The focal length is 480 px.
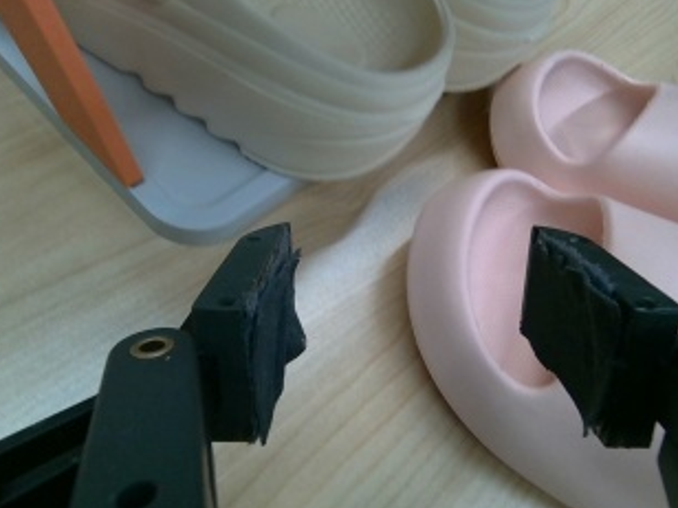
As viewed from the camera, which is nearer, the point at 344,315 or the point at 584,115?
the point at 344,315

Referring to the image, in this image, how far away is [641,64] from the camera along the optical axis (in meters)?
0.320

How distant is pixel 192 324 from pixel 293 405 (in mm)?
97

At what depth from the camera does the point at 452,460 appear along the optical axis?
0.168 metres

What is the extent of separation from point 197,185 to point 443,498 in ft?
0.465

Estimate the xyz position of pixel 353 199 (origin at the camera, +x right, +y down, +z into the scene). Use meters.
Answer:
(0.006, -0.024, 0.207)

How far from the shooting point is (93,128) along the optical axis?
0.156 meters

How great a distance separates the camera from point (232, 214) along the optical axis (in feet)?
0.579

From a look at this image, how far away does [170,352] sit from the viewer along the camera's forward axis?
0.071 m

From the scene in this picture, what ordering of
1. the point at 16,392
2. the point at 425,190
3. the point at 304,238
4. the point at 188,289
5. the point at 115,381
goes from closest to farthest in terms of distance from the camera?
the point at 115,381, the point at 16,392, the point at 188,289, the point at 304,238, the point at 425,190

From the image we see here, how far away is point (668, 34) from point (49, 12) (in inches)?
16.02

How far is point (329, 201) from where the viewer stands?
0.667 ft

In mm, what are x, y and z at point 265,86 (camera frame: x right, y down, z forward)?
(-24, -55, 159)

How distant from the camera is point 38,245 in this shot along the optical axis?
0.165 meters

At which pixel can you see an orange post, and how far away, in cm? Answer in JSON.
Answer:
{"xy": [62, 67], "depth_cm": 14.2}

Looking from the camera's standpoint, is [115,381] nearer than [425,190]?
Yes

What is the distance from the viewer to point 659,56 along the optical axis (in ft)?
1.091

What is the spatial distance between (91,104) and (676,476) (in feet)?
0.561
